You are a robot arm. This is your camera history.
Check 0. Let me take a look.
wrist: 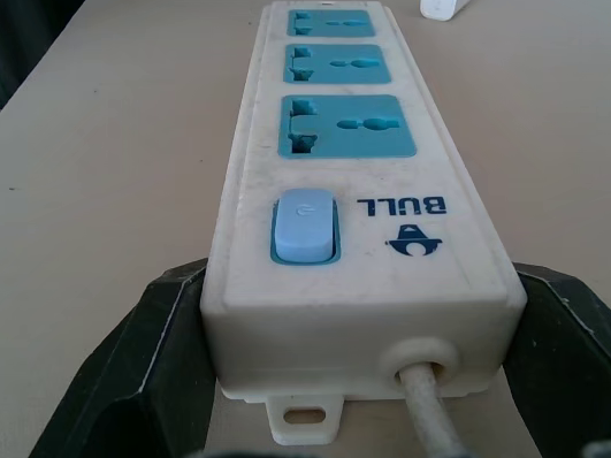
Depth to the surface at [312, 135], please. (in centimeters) Maybe 11.2 centimeters.
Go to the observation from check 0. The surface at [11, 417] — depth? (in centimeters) Depth: 9.9 centimeters.
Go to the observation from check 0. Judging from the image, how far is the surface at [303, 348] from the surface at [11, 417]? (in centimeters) I get 6.9 centimeters.
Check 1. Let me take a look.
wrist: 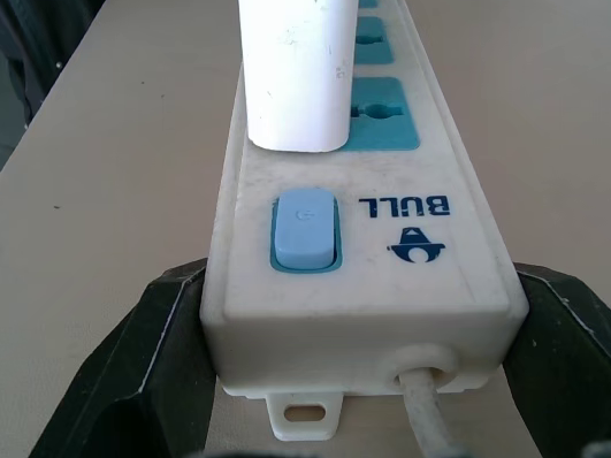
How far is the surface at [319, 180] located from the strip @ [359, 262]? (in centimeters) Just about 2.2 centimeters.
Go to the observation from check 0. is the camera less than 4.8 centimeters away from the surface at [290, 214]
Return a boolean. False
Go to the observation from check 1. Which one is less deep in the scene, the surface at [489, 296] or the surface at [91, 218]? The surface at [489, 296], by the look of it.
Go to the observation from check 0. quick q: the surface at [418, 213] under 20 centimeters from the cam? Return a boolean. True
